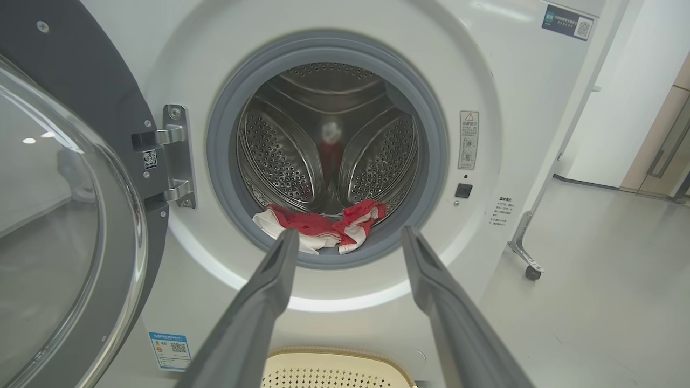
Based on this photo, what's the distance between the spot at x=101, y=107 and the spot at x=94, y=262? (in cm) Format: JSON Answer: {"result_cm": 13.6}
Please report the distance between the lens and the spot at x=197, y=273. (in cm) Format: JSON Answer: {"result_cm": 39.0}
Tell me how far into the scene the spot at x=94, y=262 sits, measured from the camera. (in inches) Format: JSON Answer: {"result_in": 8.9}
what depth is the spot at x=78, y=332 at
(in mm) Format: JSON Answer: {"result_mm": 210}
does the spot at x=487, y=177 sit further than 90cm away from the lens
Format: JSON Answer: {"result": false}
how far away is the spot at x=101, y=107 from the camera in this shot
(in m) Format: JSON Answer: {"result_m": 0.213}
